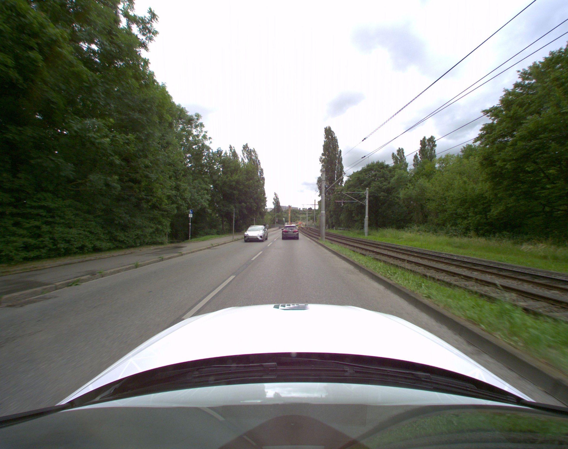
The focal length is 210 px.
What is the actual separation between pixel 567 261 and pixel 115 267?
19437 millimetres

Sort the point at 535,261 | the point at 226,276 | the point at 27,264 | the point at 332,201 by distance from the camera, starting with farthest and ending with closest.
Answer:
the point at 332,201
the point at 535,261
the point at 27,264
the point at 226,276

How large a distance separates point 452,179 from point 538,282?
2229cm

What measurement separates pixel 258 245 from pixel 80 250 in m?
9.37

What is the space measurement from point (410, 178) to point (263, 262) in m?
30.3

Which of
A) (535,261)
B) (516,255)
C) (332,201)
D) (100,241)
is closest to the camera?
(100,241)

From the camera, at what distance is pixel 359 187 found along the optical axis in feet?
119

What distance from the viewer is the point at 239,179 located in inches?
1136

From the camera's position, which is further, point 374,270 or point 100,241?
point 100,241

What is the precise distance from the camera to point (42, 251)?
768cm

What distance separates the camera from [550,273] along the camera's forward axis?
30.0 feet

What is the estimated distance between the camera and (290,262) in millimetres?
8392

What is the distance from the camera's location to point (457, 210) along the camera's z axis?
21.4 meters

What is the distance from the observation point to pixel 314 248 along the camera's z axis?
517 inches

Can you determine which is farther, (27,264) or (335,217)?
(335,217)

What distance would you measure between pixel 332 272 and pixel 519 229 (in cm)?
2137

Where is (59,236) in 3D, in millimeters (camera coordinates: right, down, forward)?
(-8264, 489, 7679)

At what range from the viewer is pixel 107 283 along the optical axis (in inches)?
227

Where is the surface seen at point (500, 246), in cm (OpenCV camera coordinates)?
(1348, 149, 1347)

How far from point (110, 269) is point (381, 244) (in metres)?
21.1

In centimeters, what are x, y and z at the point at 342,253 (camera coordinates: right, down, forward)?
(264, 143, 1023)

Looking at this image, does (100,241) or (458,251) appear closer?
(100,241)

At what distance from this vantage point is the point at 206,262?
8622mm
